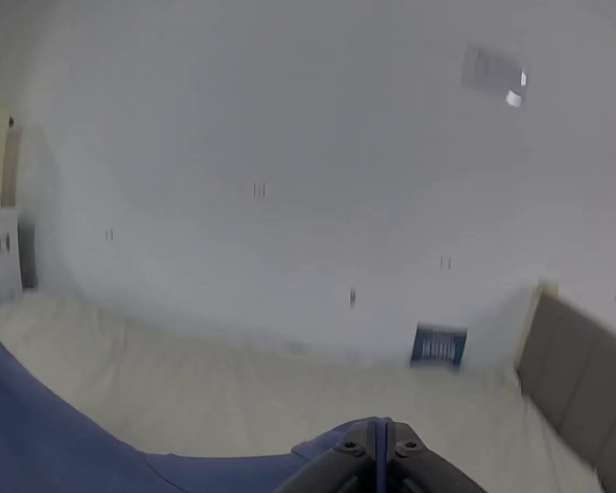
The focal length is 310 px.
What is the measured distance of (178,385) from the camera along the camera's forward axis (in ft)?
2.298

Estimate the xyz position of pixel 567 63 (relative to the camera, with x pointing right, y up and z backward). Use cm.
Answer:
(84.0, 70.2, -73.1)

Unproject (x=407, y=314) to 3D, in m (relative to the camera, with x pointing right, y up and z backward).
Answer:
(0.313, -0.215, -0.949)

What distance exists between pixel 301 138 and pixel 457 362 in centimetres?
90.0

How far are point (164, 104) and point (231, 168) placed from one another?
0.385 m

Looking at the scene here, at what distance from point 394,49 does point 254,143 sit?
1.732ft

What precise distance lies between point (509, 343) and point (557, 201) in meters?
0.529

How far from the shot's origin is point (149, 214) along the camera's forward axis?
1.080 m

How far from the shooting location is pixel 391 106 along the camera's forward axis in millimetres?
887

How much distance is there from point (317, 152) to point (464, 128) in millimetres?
457

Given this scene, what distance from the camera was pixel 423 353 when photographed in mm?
951

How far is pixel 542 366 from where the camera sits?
2.116 ft

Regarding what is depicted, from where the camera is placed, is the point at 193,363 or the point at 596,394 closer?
the point at 596,394

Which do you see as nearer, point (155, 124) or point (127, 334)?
point (127, 334)

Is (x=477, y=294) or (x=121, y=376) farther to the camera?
(x=477, y=294)

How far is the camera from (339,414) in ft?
2.154

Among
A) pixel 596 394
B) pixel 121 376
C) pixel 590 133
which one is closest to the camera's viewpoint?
pixel 596 394

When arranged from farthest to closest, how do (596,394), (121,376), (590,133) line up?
(590,133), (121,376), (596,394)

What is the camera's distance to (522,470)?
0.407 metres

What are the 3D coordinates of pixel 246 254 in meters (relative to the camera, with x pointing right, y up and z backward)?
(-0.201, -0.023, -1.024)

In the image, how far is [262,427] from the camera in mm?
590

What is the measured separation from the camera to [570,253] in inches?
31.93

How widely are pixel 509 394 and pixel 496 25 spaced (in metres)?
1.217
